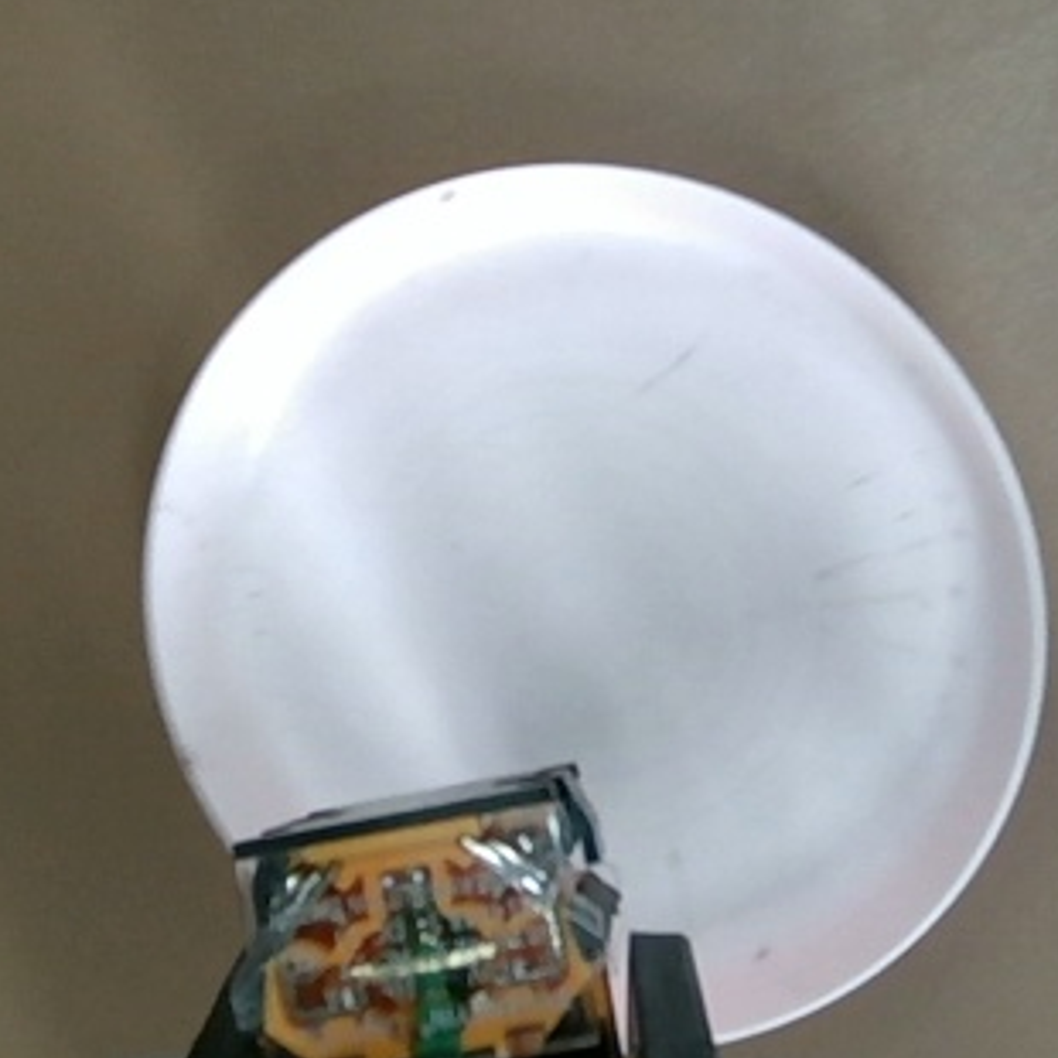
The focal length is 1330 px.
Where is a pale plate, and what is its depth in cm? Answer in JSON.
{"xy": [578, 465], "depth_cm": 27.6}
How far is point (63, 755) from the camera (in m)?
0.322
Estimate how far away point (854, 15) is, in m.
0.250
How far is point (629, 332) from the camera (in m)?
0.266
